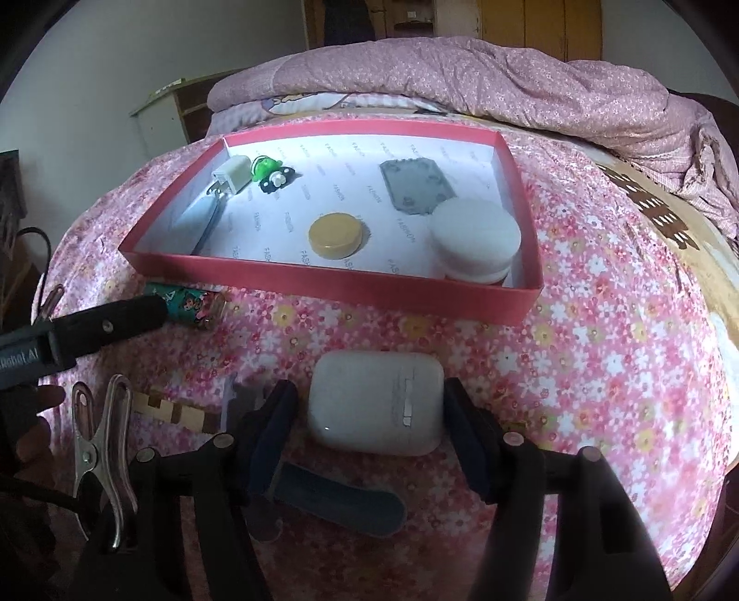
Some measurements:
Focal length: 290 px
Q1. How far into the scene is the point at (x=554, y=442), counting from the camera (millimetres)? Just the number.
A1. 99

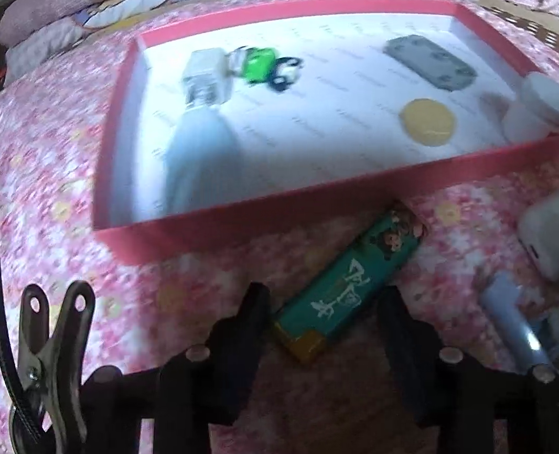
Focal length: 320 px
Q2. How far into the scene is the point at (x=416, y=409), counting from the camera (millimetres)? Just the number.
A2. 67

